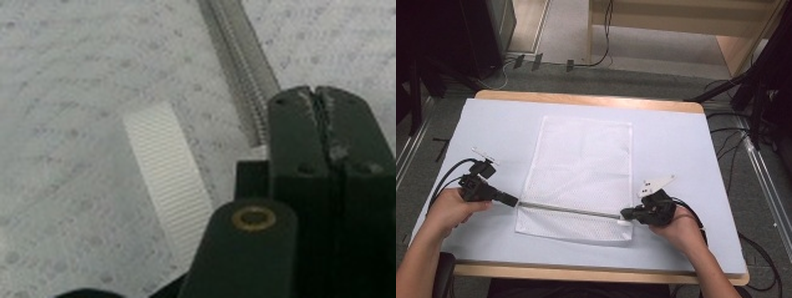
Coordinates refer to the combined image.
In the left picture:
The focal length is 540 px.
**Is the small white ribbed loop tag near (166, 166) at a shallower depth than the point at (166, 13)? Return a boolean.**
True

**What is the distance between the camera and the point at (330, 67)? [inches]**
That's 4.3in.

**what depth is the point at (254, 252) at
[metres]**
Maybe 0.063m.

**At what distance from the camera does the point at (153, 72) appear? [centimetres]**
Depth: 10.8cm.

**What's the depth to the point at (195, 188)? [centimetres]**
I'd say 8.7cm.

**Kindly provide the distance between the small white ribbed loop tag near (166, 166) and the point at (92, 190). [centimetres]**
They're about 1.8cm apart.

